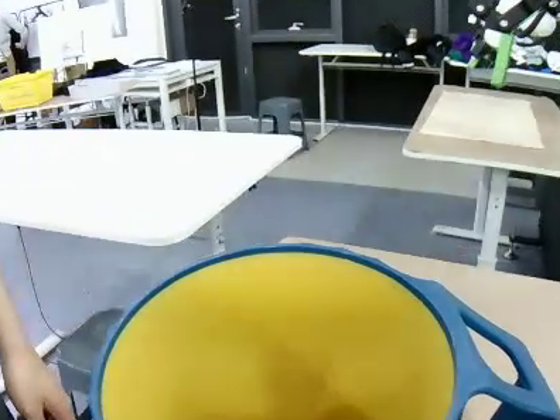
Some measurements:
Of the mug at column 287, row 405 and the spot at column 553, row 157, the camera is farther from the spot at column 553, row 157.
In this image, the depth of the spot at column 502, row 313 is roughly 0.5 meters.
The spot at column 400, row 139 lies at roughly 4.1 meters from the camera.
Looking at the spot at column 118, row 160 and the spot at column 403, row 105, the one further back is the spot at column 403, row 105.
